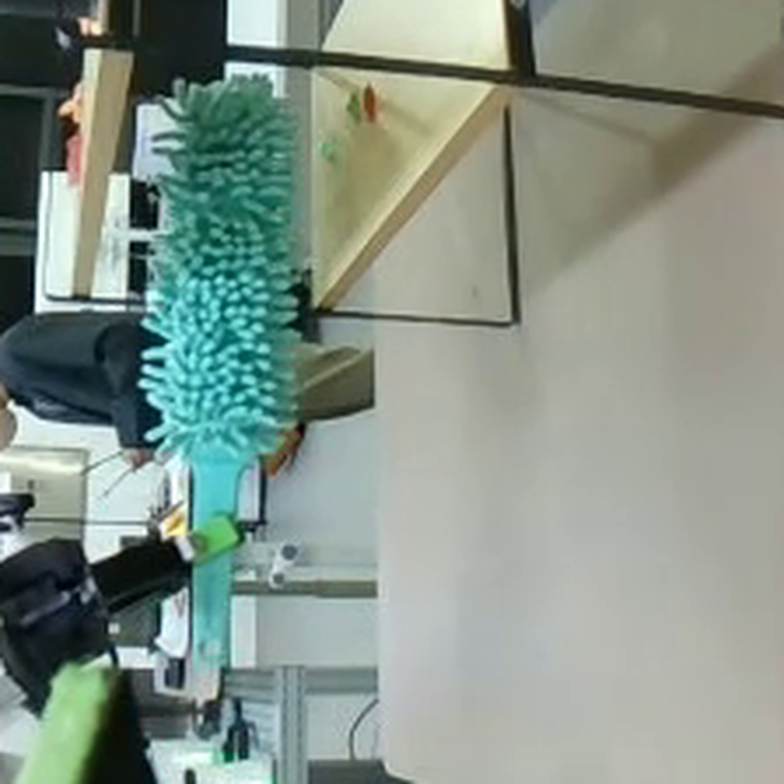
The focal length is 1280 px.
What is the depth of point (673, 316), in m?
0.70
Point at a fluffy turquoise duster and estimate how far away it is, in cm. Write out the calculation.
Location: (218, 285)
Endpoints: (152, 269), (295, 269)
Span in pixels = 295 − 152 = 143 px
Actual span ≈ 9.7 cm
Depth = focal length × actual span / span in pixels = 1280 × 9.7 / 143 = 86.8 cm
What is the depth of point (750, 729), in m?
0.59
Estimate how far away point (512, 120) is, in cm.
97.4
